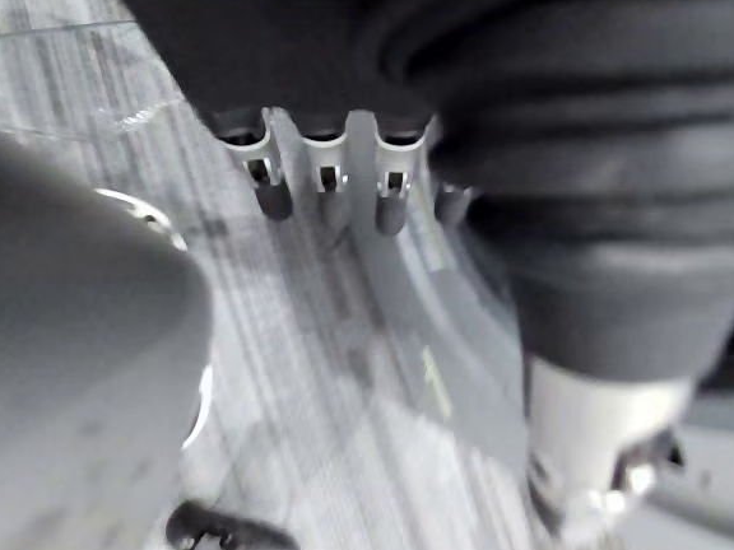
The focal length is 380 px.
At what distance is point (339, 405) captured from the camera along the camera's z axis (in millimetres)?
608

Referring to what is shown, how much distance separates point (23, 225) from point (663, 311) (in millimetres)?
141

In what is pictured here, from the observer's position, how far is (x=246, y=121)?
0.116 m

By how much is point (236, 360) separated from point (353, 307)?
0.638 feet

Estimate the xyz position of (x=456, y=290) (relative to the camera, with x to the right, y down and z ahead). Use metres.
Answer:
(0.080, 0.015, 0.340)

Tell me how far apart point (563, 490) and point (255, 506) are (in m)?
0.595

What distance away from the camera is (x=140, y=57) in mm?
546

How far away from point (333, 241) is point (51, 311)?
20.81 inches

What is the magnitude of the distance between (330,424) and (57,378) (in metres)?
0.557

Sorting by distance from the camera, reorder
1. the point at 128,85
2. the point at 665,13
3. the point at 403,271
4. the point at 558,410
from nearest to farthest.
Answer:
1. the point at 665,13
2. the point at 558,410
3. the point at 403,271
4. the point at 128,85

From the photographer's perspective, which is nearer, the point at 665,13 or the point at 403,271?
the point at 665,13

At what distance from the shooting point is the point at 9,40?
49.9 cm

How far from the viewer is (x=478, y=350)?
33.4cm

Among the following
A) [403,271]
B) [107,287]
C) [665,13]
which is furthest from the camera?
[403,271]

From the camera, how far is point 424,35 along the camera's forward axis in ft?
0.182

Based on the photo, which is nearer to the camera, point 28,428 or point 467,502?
point 28,428

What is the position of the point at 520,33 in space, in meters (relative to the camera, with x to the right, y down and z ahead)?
(0.018, -0.028, 0.045)

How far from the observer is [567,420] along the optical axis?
7.7 cm

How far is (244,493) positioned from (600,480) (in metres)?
0.600

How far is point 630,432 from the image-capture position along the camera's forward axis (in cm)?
7.0

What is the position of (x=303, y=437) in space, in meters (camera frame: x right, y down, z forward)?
(-0.097, 0.252, 0.590)

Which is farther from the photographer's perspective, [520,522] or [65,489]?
[520,522]

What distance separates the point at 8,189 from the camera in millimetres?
109
